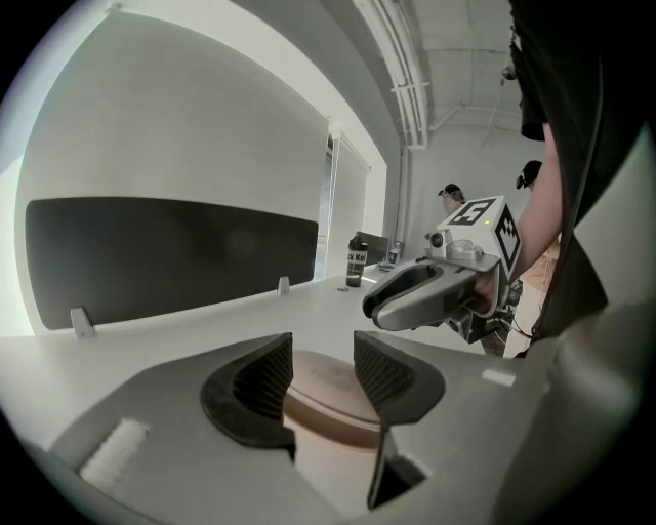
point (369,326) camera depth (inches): 14.0
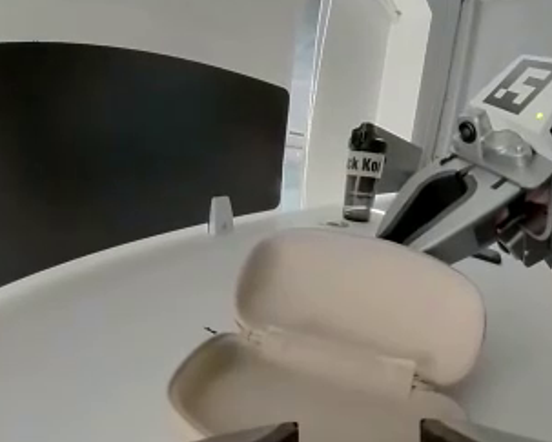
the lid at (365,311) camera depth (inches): 7.1
